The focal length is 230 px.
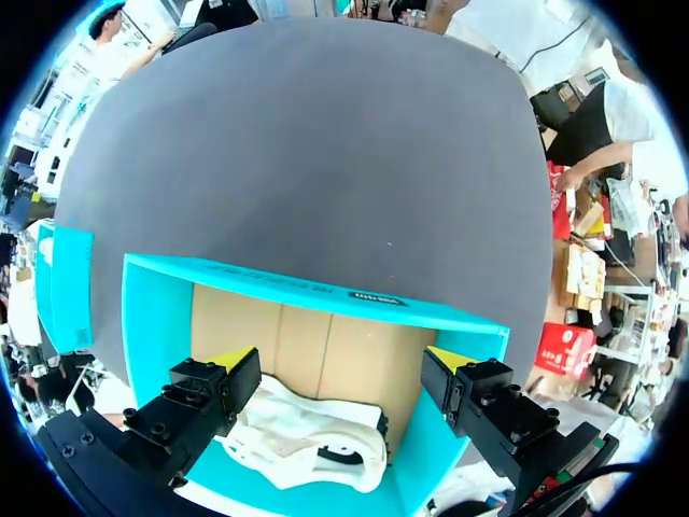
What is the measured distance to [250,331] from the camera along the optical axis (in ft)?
0.928

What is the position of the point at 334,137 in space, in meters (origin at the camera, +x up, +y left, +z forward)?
(0.185, 0.012, 0.299)

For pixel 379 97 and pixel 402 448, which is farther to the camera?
pixel 379 97

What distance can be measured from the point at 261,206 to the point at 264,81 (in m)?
0.263

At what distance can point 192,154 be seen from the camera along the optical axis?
302 mm

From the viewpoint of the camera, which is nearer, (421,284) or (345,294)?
(345,294)

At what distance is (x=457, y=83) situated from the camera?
0.303 meters

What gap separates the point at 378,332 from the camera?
0.923ft

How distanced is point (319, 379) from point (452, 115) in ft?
1.542

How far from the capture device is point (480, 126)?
0.299 metres

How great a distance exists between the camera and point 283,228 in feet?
0.966

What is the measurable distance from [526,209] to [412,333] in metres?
0.296

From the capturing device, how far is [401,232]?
0.961ft

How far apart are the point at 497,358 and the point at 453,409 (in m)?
0.120

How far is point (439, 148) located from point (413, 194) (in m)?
0.098

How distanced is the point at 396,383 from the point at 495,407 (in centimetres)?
26.2

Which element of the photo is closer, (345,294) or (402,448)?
(345,294)

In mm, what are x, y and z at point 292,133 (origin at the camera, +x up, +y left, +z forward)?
(198, 76, 300)

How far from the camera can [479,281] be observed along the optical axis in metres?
0.289

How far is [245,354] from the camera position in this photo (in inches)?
3.88

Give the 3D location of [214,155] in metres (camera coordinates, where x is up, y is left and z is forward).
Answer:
(0.177, 0.209, 0.301)

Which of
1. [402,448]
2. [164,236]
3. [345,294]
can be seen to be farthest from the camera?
[164,236]

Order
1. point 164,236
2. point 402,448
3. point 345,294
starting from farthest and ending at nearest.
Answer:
point 164,236 → point 402,448 → point 345,294
